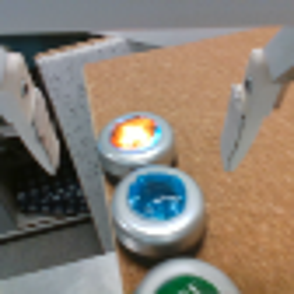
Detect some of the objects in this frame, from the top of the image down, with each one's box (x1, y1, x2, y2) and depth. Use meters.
round silver tin: [98, 112, 175, 178]; 0.304 m
round silver tin: [112, 164, 203, 259]; 0.244 m
round silver tin: [136, 259, 242, 294]; 0.221 m

